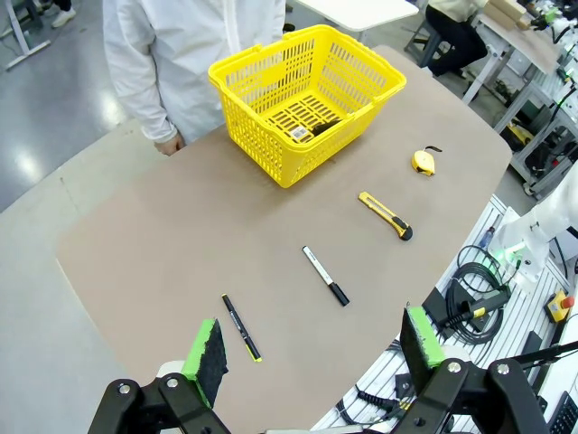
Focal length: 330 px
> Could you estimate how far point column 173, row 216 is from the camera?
61.8 centimeters
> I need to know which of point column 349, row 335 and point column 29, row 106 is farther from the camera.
Point column 29, row 106
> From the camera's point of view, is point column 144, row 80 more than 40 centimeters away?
Yes
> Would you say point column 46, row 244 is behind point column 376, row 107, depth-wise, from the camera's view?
Yes
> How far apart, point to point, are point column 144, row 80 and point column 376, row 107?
56.2 centimeters
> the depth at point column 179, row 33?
56.9 centimeters
